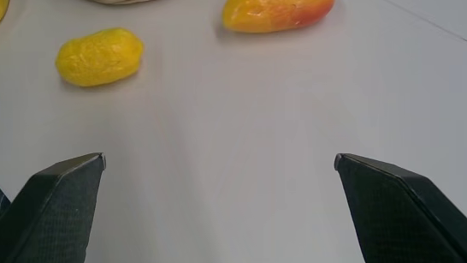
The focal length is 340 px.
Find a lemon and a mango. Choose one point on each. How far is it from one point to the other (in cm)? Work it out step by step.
Lemon: at (98, 57), depth ≈ 28.2 cm
Mango: at (278, 2), depth ≈ 30.0 cm
Difference in the image plane ≈ 16.3 cm
Depth difference = 30.0 − 28.2 = 1.8 cm
Straight-line distance = √(difference in the image plane² + depth difference²) = √(16.3² + 1.8²) = 16.4 cm
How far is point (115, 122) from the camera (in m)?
0.295
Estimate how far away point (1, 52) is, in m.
0.348
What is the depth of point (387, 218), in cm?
7.5
